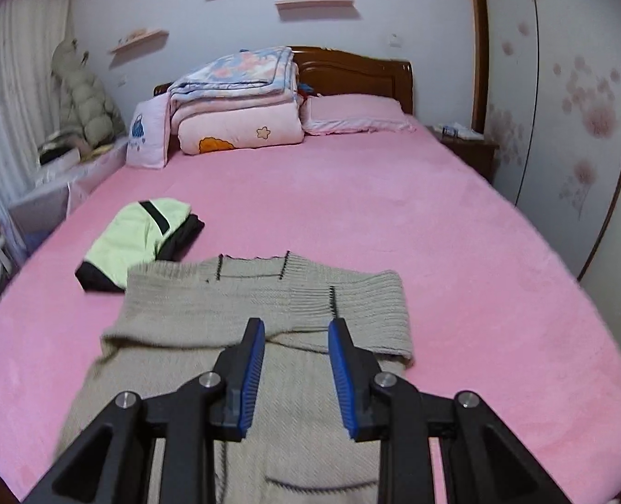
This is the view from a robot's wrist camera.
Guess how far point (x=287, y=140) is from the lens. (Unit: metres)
1.254 m.
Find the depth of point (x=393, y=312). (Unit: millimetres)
429 mm.
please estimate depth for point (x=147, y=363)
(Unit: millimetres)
366 mm.
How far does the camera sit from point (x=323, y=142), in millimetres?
1266 mm.
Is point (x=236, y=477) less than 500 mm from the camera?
Yes.
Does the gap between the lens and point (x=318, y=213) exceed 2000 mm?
No.
